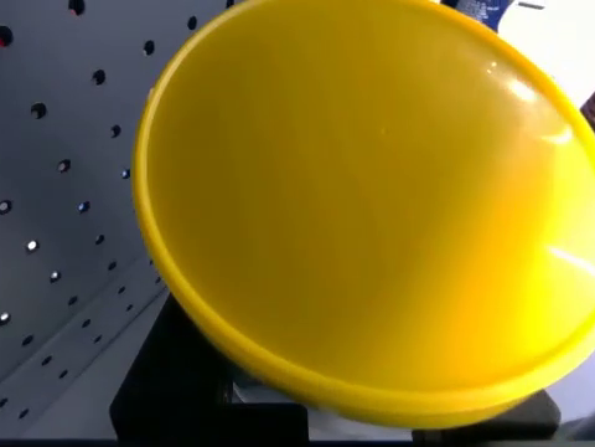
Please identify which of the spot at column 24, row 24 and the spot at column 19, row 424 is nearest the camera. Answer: The spot at column 24, row 24
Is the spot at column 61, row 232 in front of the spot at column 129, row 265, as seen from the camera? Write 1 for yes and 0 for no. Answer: 1
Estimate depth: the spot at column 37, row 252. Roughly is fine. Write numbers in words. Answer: Sixteen centimetres
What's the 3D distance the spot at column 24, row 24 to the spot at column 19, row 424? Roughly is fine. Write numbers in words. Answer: Nineteen centimetres
